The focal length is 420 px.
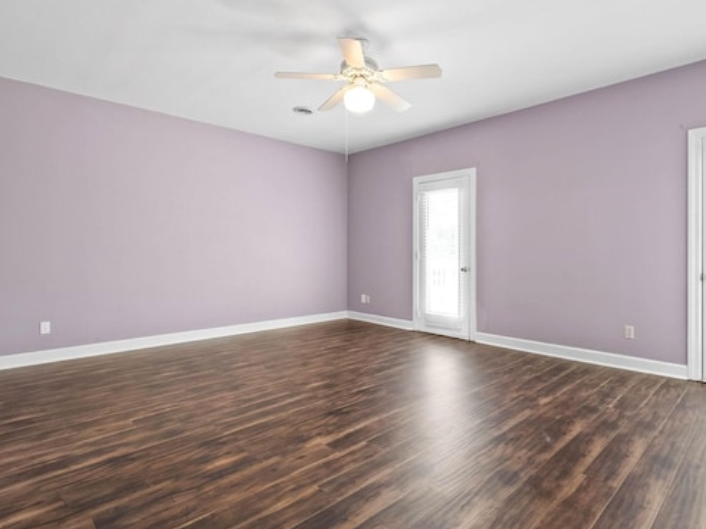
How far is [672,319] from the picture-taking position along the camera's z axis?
12.0 feet

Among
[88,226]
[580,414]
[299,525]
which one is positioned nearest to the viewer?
[299,525]

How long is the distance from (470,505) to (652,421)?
171 cm

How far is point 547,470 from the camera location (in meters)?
2.14

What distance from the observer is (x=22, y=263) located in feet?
13.8

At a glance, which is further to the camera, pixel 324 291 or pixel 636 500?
pixel 324 291

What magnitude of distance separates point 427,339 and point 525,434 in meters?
2.79

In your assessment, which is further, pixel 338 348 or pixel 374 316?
pixel 374 316

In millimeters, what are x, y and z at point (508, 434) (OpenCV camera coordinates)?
(964, 1051, 2564)

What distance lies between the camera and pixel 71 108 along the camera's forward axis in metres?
4.42

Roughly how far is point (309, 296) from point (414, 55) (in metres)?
4.12

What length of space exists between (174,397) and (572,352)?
3849 mm

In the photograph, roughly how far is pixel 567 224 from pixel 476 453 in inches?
119

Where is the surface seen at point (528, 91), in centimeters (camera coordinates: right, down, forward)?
(181, -179, 418)

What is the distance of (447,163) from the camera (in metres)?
5.53

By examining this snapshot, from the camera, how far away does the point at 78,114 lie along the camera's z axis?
14.6 ft

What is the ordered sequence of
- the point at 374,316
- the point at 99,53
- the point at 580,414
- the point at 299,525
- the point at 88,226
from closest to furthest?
the point at 299,525, the point at 580,414, the point at 99,53, the point at 88,226, the point at 374,316

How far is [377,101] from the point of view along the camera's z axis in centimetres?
446

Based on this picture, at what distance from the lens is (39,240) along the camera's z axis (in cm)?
429

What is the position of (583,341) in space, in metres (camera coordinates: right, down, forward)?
(2.40, 0.80, 4.26)

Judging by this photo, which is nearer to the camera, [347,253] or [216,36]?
[216,36]

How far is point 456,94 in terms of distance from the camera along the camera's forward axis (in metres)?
4.27

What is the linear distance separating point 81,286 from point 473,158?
15.6ft
